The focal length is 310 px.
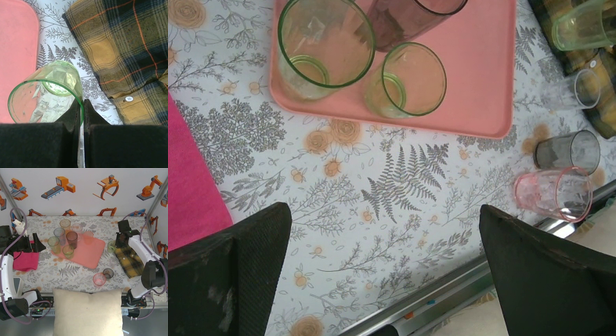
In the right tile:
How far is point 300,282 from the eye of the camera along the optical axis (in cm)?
38.1

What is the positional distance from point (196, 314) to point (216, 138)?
31.8 centimetres

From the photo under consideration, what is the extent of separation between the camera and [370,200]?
422mm

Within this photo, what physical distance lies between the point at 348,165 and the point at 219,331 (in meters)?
0.329

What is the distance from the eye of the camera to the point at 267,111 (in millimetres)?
367

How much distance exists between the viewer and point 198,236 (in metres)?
0.311

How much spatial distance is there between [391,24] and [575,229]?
484mm

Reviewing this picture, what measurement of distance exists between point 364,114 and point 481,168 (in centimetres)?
21.6

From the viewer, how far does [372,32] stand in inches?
10.64

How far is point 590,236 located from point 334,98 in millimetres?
446

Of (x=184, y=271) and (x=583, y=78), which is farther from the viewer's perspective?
(x=583, y=78)

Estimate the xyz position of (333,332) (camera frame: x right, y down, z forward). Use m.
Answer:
(-0.077, 0.218, 0.398)

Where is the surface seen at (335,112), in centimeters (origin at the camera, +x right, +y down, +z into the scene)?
(-7.4, -7.1, 39.9)

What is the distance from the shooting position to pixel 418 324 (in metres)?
0.452

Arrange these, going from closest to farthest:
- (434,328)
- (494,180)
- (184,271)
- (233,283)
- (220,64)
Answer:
(184,271), (233,283), (220,64), (434,328), (494,180)

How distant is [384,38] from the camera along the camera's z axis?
38.1 cm

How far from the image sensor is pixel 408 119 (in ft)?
1.460

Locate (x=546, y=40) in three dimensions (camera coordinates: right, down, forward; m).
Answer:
(0.282, -0.233, 0.571)

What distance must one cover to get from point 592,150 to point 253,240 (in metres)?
0.547

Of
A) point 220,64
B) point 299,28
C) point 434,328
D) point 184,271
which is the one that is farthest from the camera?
point 434,328

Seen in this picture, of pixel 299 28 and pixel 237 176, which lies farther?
pixel 237 176

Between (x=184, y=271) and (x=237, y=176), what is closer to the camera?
(x=184, y=271)

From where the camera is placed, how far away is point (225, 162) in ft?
1.139
